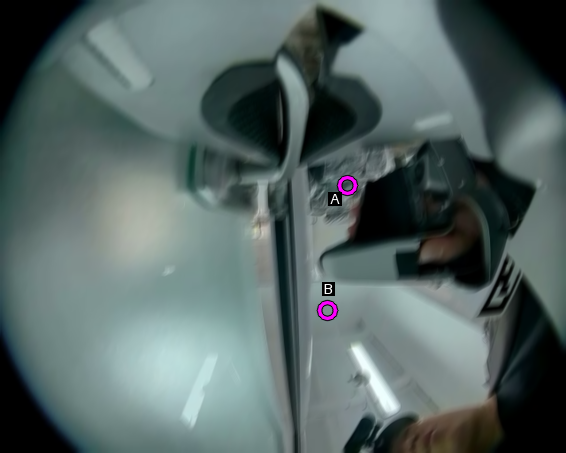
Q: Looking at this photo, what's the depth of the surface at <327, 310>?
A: around 3.04 meters
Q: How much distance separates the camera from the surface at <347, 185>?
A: around 0.94 meters
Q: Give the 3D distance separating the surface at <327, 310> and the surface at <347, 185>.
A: around 3.31 meters
